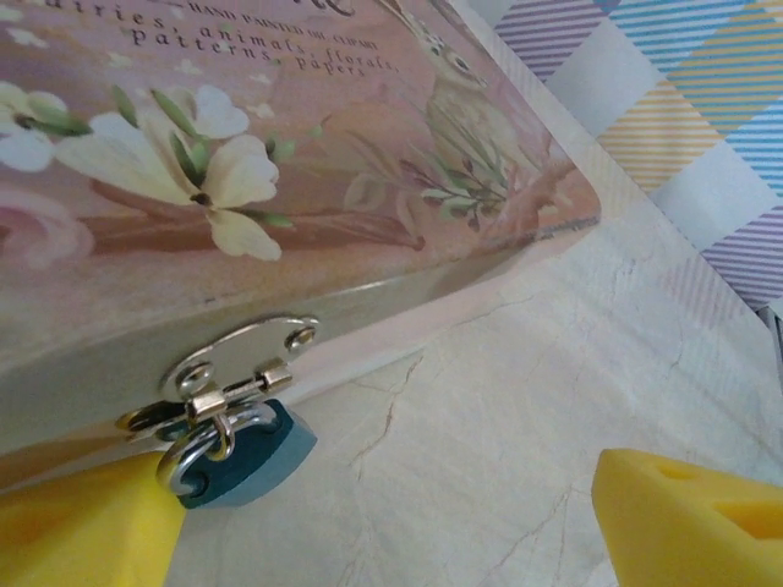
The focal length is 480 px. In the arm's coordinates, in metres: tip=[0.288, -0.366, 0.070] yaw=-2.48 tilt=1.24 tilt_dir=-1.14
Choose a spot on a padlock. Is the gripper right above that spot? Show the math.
Padlock: pixel (245, 453)
Going straight down, the gripper lands at: (283, 537)
Gap right in the image ≈ -0.026 m
Gap up in the image ≈ 0.002 m
Image right, in the arm's axes = (cos(yaw), sin(yaw)) = (cos(-2.48), sin(-2.48)) = (-0.789, -0.614)
Image up, in the arm's axes = (-sin(yaw), cos(yaw)) = (0.614, -0.789)
Move = gap right × image right + gap up × image up = -0.026 × (-0.789, -0.614) + 0.002 × (0.614, -0.789) = (0.022, 0.014) m
New position = tip + move = (0.288, -0.366) + (0.022, 0.014) = (0.310, -0.352) m
Length of the move = √(0.022² + 0.014²) = 0.026 m
Lined up (within 0.02 m)? 0.026 ≥ 0.02, so no
